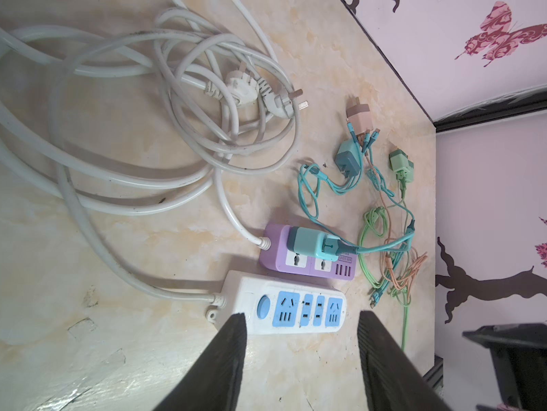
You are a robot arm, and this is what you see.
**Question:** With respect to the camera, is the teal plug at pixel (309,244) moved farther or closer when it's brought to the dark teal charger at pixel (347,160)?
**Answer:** farther

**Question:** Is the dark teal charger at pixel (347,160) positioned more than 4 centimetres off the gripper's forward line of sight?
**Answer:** yes

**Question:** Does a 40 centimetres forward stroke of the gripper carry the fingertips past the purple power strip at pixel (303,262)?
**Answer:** yes

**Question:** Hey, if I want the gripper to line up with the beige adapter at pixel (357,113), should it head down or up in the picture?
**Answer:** up

